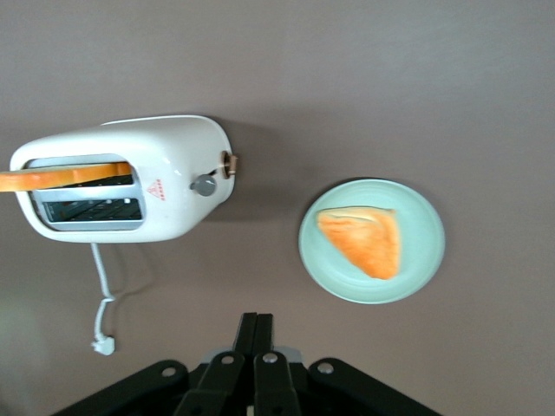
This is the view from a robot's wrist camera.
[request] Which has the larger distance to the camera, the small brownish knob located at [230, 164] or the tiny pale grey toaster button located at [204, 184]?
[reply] small brownish knob
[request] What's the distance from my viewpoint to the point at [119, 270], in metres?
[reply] 0.61
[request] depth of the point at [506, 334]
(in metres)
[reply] 0.52
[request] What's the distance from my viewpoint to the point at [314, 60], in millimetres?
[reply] 432
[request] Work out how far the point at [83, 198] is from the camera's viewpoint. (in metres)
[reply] 0.38
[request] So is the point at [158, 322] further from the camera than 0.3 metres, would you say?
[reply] yep
